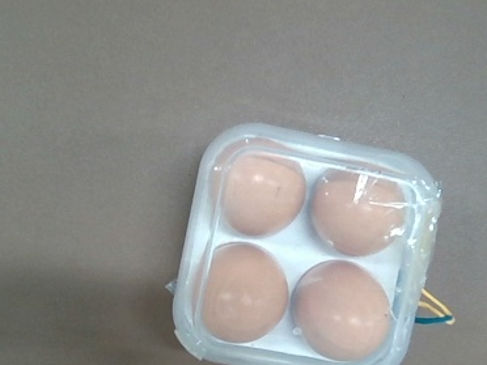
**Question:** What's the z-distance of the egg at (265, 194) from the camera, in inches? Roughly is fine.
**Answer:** 8 in

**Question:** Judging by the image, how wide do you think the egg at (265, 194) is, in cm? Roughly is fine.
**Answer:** 3 cm

